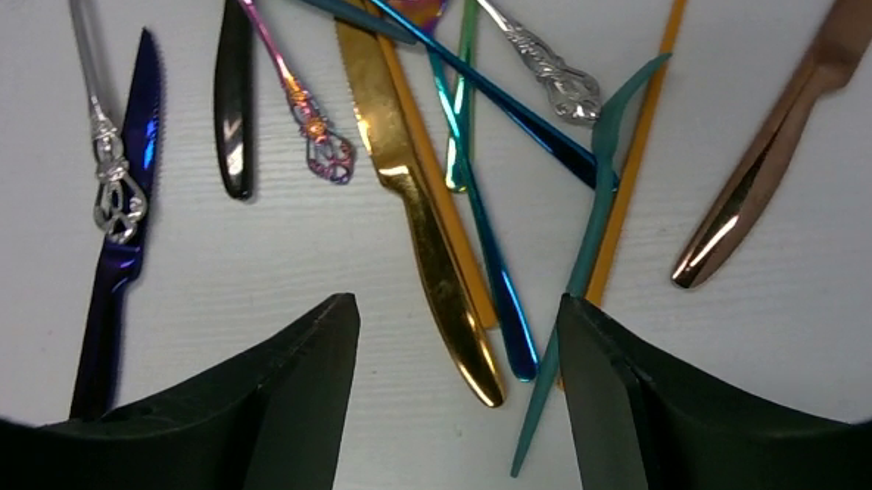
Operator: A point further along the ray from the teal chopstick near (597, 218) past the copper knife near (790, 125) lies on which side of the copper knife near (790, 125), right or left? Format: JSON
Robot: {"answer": "right"}
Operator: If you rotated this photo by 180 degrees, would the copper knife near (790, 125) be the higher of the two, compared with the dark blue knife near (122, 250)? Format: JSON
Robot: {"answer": "no"}
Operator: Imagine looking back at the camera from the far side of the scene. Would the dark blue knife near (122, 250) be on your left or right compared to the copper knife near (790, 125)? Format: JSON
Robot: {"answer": "right"}
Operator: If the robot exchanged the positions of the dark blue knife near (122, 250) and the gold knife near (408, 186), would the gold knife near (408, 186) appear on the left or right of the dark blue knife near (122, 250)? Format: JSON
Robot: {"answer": "left"}
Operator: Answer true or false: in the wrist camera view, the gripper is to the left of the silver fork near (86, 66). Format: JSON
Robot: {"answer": "false"}
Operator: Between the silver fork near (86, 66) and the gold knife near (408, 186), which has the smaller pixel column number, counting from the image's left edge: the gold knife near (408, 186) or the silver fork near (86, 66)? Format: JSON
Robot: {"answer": "the silver fork"}
